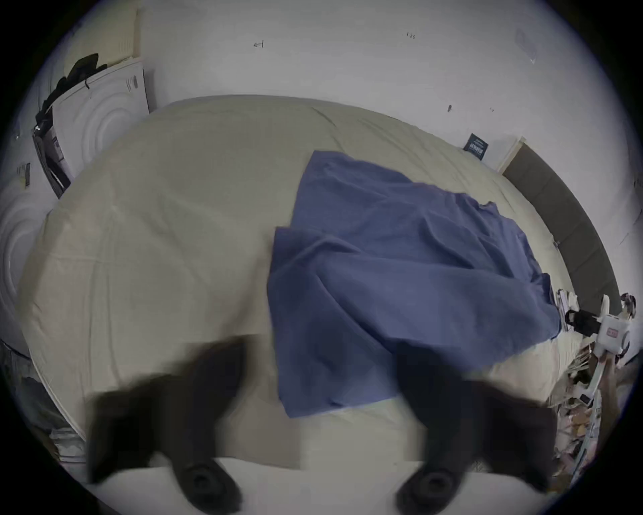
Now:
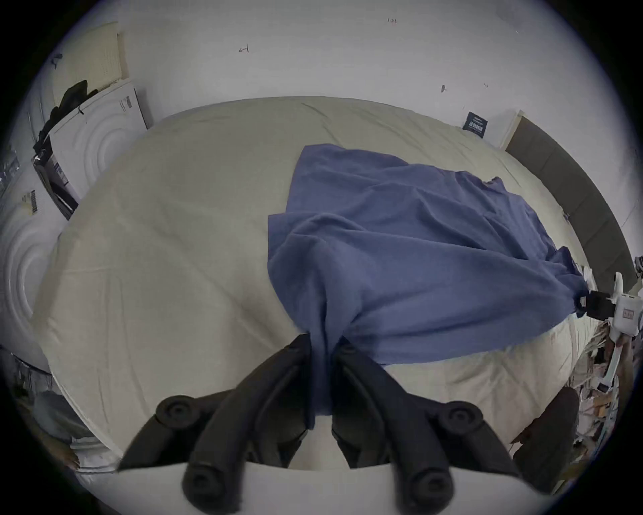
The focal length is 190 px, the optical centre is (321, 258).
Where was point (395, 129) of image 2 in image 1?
[400, 145]
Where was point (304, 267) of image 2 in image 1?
[307, 284]
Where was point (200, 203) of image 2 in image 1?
[199, 201]
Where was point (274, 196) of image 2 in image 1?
[277, 204]
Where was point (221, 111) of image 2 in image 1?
[227, 105]
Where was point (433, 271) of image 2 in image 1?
[430, 295]
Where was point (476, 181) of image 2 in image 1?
[474, 203]
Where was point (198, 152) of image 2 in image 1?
[200, 145]
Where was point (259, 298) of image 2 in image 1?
[257, 312]
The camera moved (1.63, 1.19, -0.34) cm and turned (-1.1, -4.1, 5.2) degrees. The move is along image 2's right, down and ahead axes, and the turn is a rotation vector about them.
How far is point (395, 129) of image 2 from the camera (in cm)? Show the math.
Match in image 1: (400, 145)
Lens distortion: too large to triangulate
Estimated depth: about 41.4 cm
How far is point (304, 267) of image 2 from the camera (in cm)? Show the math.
Match in image 1: (307, 284)
Lens distortion: small
Corrected for the turn = (307, 284) rotated by (1.1, 4.1, -5.2) degrees = (323, 281)
Shift in x = 323 - 304 = 19 px
Pixels from centre = 323 - 321 = 2 px
Depth = (focal length * move right - pixels from centre * move ahead) / shift = (190 * 1.63 - 2 * (-0.34)) / 19 = (309.7 - (-0.68)) / 19 = 310.38 / 19 = 16.3 cm
